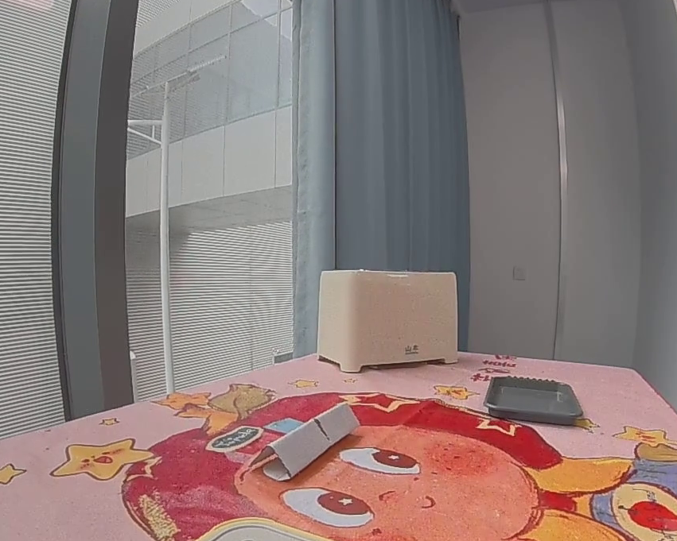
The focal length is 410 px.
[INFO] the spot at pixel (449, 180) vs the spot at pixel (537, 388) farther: spot at pixel (449, 180)
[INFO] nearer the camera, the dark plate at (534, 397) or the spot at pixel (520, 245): dark plate at (534, 397)
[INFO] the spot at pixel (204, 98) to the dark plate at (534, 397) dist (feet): 4
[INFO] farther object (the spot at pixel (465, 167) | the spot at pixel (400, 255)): spot at pixel (465, 167)
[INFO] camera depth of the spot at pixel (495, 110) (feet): 9
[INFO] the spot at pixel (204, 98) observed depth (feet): 4
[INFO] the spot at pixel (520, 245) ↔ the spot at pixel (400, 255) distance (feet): 5
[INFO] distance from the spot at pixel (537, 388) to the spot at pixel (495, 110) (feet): 9
